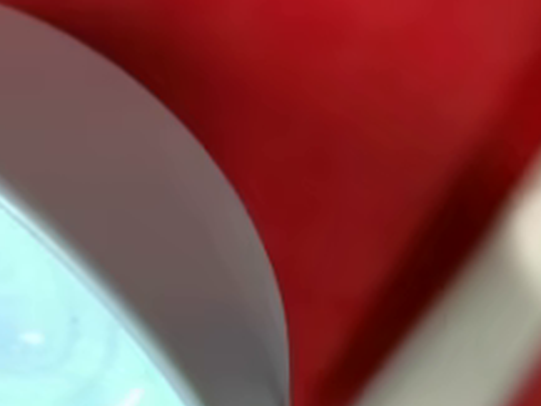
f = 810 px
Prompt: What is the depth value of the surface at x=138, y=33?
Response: 12.4 cm.

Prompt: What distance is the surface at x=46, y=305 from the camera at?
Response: 13.1 cm.

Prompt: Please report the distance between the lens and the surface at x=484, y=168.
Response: 12.5 cm.

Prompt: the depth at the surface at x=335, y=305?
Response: 14.1 cm.

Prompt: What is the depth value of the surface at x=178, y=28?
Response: 12.3 cm.

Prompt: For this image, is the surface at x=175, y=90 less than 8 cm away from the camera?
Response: No.

